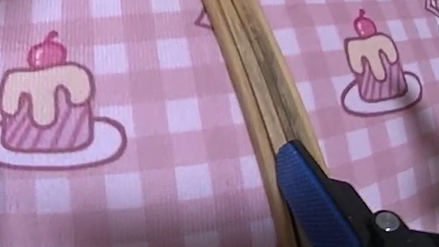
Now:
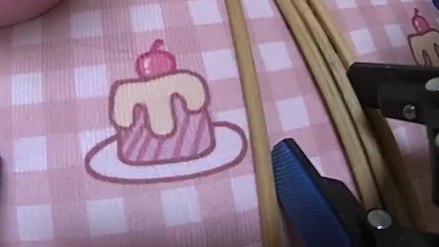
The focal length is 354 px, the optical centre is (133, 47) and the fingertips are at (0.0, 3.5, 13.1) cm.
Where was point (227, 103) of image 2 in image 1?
[111, 98]
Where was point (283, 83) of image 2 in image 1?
[177, 82]
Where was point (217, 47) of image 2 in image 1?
[111, 41]
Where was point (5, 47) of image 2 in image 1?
out of view
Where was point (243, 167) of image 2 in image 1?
[119, 165]
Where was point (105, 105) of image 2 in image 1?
out of view
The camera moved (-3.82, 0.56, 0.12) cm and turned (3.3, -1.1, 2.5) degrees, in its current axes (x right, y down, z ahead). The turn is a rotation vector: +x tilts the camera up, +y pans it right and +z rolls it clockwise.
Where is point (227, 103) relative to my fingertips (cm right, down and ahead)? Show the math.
Same point in image 1: (111, 98)
Lens distortion: small
Corrected for the turn = (111, 98) rotated by (-3.3, 1.1, -2.5) degrees = (120, 120)
Shift in x = 120 - 227 = -107 px
Pixels from centre = 120 - 133 = -13 px
Depth = (focal length × move right - pixels from centre × move ahead) / shift = (354 × (-3.82) - (-13) × 0.12) / (-107) = (-1352.28 - (-1.56)) / (-107) = -1350.72 / (-107) = 12.6 cm
Right of the camera ≈ 3.5 cm
Down from the camera ≈ 2.0 cm
Offset = (right, down, depth) - fingertips = (3.5, 2.0, 12.6) - (0.0, 3.5, 13.1) = (3.5, -1.5, -0.5) cm
Would the fingertips close on that exact spot? maybe
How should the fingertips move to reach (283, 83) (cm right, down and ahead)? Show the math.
Same point in image 1: (177, 82)
Lens distortion: too large to triangulate
Depth ≈ 12.7 cm
Right of the camera ≈ 5.8 cm
Down from the camera ≈ 1.4 cm
Offset = (right, down, depth) - fingertips = (5.8, 1.4, 12.7) - (0.0, 3.5, 13.1) = (5.8, -2.1, -0.4) cm
Would the fingertips close on that exact spot? no
